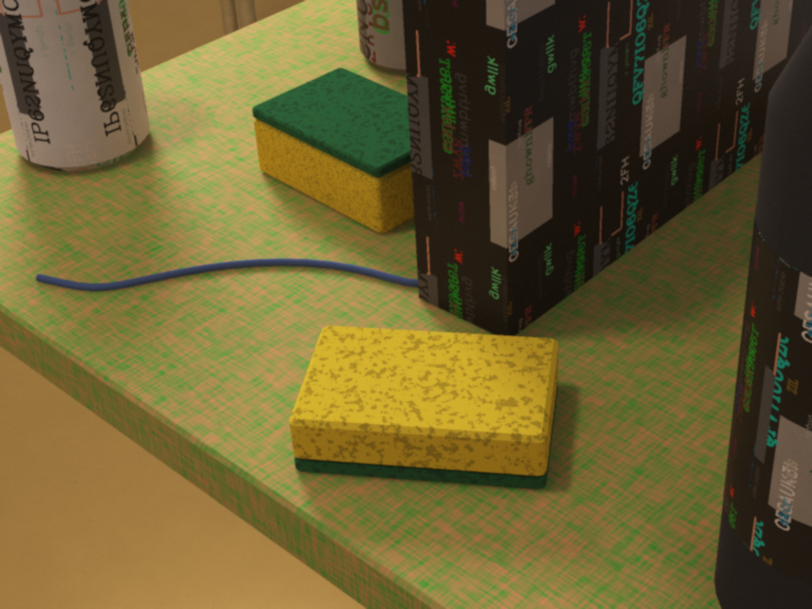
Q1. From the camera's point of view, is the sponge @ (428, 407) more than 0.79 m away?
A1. No.

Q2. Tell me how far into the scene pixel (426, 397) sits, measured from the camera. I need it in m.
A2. 0.533 m.

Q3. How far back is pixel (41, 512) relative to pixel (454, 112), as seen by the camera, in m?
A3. 1.135 m.

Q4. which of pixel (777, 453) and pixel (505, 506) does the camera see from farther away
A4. Pixel (505, 506).

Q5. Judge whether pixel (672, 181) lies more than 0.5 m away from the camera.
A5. Yes.

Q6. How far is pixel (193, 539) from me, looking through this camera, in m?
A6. 1.641 m.

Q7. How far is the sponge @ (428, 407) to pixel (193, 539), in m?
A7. 1.169 m.

